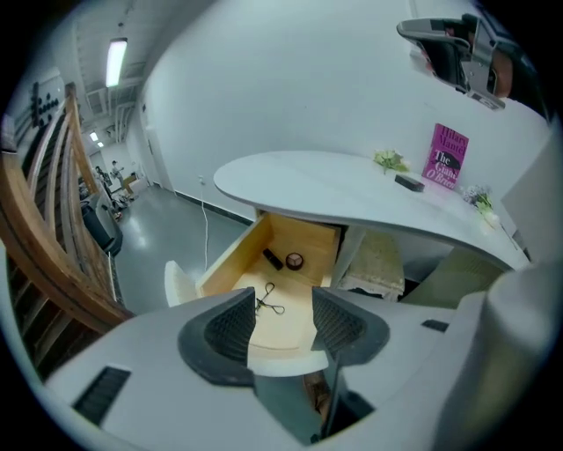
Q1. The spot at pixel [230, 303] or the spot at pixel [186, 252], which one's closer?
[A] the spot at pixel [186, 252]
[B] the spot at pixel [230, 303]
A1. [B] the spot at pixel [230, 303]

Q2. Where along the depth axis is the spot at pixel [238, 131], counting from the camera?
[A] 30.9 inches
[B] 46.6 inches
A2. [A] 30.9 inches

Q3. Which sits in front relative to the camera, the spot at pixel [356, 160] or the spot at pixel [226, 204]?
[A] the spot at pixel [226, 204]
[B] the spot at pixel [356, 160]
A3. [B] the spot at pixel [356, 160]

